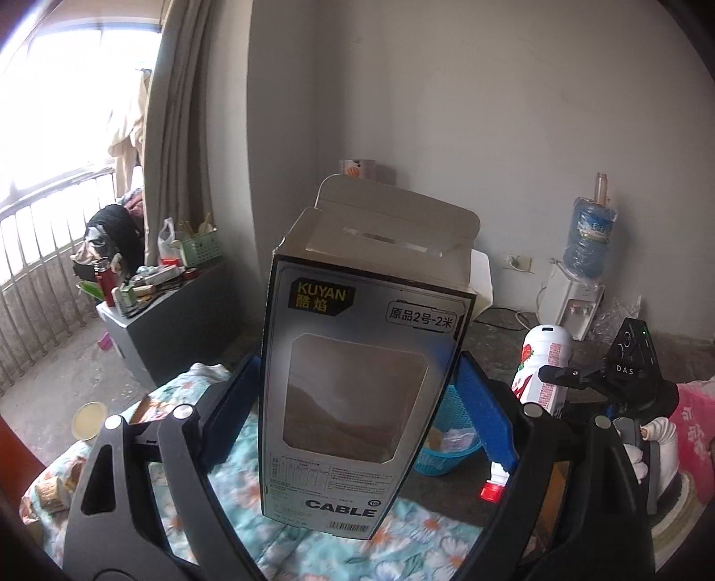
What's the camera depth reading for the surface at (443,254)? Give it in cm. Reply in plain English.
Estimated at 10.6 cm.
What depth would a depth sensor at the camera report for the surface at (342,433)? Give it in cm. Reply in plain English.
About 10.4 cm from the camera.
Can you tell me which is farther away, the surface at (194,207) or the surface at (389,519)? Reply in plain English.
The surface at (194,207) lies farther out.
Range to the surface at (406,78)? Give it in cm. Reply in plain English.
It's roughly 120.2 cm from the lens.
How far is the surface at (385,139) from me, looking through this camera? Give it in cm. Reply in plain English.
Roughly 139.7 cm.
